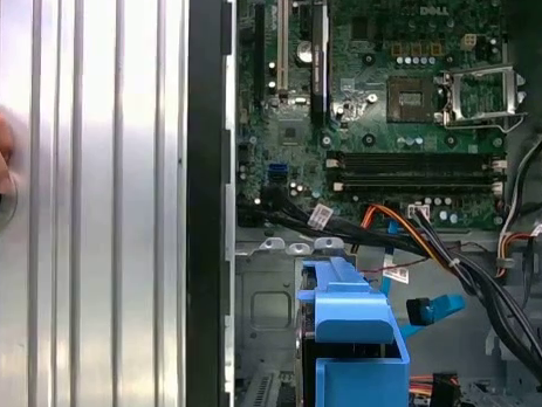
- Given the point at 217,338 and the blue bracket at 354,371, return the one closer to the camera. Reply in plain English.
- In the depth comparison of the point at 217,338 and the blue bracket at 354,371, the closer one is the blue bracket at 354,371.
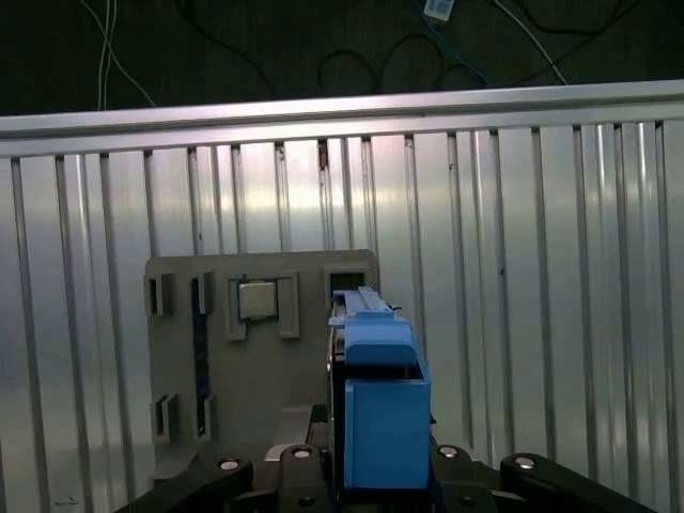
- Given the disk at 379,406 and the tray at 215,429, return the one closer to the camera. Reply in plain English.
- In the depth comparison of the disk at 379,406 and the tray at 215,429, the closer one is the disk.
